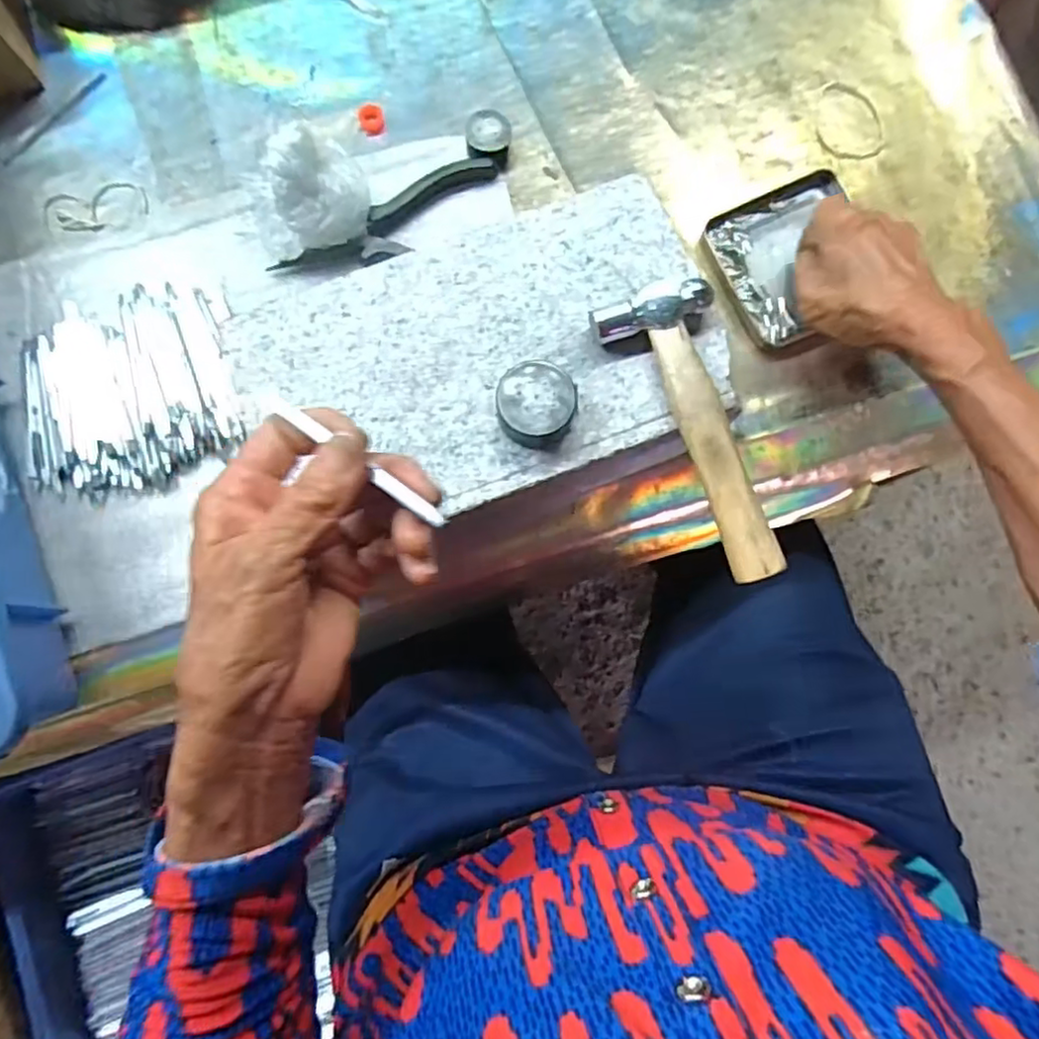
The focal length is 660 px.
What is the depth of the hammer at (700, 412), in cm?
32.2
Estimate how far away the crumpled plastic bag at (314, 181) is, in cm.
40.3
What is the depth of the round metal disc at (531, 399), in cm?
32.3
